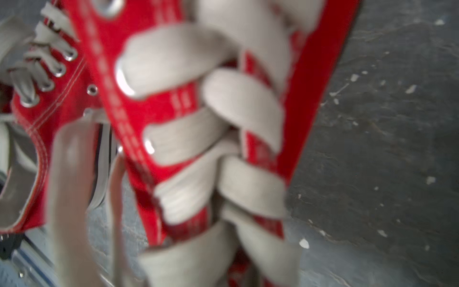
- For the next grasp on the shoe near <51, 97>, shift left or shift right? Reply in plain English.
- To line up with the shoe near <51, 97>, the gripper must shift left.
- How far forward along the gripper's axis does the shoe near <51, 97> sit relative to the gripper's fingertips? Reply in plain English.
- The fingertips would draw even with the shoe near <51, 97> after a forward move of 6.2 centimetres.
